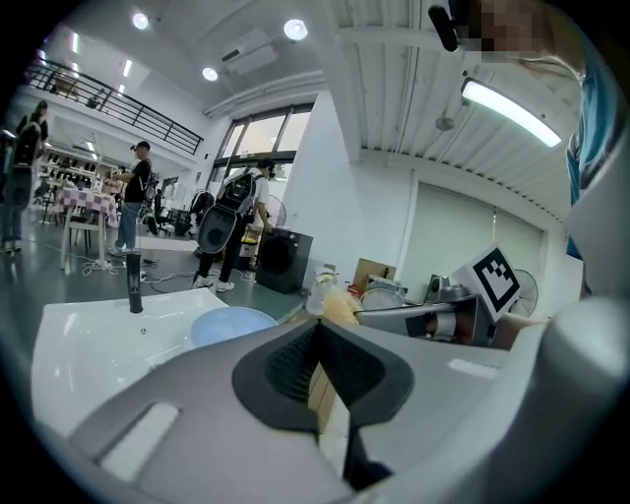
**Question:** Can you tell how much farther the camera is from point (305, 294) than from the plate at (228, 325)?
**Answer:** 5.6 ft, approximately.

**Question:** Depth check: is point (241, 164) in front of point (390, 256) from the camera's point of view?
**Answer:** No.

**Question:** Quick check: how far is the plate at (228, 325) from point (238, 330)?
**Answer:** ~0.1 ft

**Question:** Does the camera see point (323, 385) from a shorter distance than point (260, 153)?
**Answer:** Yes.

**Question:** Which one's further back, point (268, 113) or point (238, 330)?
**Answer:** The farther one is point (268, 113).

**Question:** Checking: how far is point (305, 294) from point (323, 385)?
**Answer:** It's about 4.3 ft.

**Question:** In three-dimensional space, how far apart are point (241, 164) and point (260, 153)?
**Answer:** Straight line: 2.2 ft.

